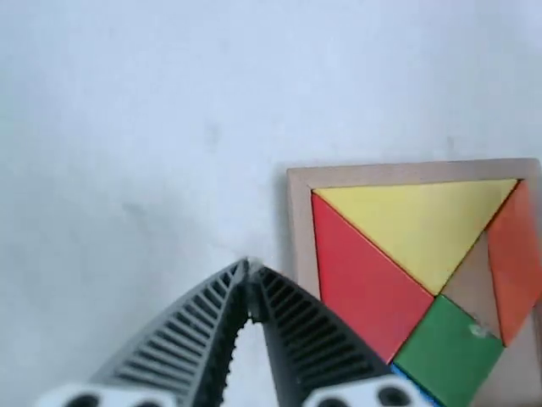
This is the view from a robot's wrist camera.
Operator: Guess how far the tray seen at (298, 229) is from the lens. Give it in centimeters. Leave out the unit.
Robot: 15.8
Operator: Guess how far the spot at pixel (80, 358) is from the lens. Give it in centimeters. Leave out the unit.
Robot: 15.1
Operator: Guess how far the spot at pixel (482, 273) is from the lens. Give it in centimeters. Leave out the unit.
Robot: 16.1
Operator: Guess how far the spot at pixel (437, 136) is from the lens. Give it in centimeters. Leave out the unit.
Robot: 18.2
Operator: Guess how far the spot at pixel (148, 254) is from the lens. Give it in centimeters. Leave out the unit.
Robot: 16.0
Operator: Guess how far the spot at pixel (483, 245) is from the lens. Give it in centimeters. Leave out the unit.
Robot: 16.3
